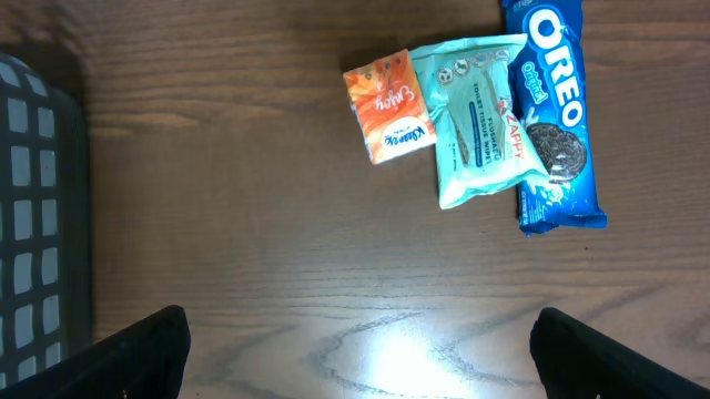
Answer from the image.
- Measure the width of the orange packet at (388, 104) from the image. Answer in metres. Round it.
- 0.05 metres
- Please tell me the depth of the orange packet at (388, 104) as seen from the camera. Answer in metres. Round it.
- 0.27 metres
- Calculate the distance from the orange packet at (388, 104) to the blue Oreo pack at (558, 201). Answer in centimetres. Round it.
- 14 centimetres
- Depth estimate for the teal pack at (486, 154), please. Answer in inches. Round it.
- 10 inches
